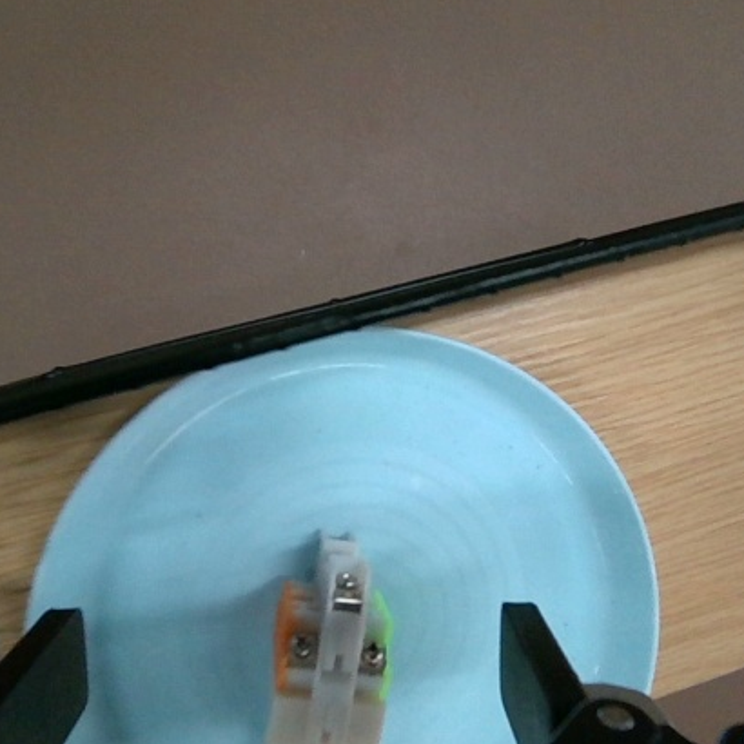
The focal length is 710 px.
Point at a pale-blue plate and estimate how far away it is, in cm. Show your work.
Pixel: (481, 456)
Opposite edges: (44, 556), (652, 556)
Size in the image = 652 − 44 = 608 px
Actual size ≈ 17.9 cm
Depth = focal length × actual size / size in the image = 710 × 17.9 / 608 = 20.9 cm
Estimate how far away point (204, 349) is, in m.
0.180
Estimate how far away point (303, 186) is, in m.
0.374
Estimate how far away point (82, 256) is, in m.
0.359
